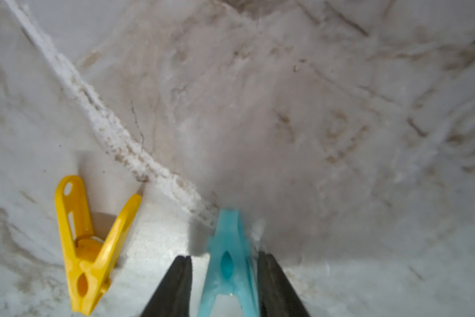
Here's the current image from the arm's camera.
Would the yellow clothespin located at (89,257) be too far away for the gripper fingertips to reach if they can move at most 3.2 centimetres in a straight line?
Answer: yes
Keeping the yellow clothespin located at (89,257) where it is, which way must the teal clothespin located at (231,278) be moved to reach it, right or left?
Answer: left
